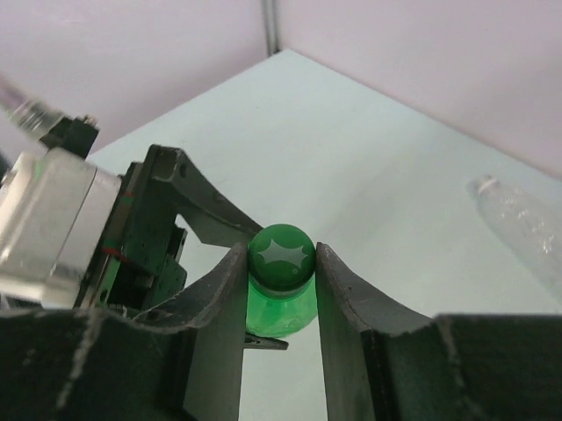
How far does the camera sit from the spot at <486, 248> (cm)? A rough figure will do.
48
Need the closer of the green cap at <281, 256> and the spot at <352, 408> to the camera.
spot at <352, 408>
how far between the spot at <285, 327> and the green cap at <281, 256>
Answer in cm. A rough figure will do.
6
